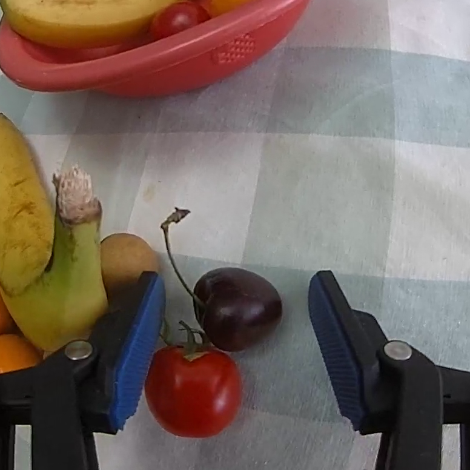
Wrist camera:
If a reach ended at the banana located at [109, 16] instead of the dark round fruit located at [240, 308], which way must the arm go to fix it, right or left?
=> right
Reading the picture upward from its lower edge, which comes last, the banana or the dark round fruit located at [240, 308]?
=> the banana
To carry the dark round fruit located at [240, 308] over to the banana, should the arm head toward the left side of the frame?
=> yes
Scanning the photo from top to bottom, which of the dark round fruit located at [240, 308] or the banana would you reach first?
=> the banana
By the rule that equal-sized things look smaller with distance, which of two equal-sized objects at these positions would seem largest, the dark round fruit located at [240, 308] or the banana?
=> the dark round fruit
